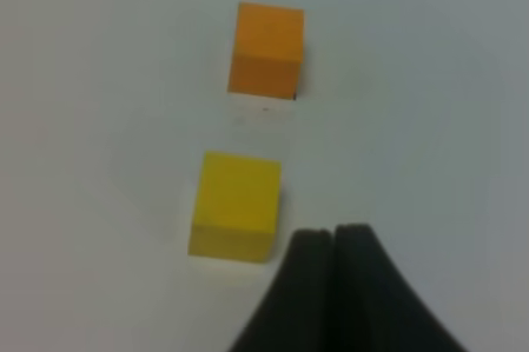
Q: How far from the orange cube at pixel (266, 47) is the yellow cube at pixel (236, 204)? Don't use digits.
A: one hundred two millimetres
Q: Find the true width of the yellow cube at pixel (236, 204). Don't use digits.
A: forty-two millimetres
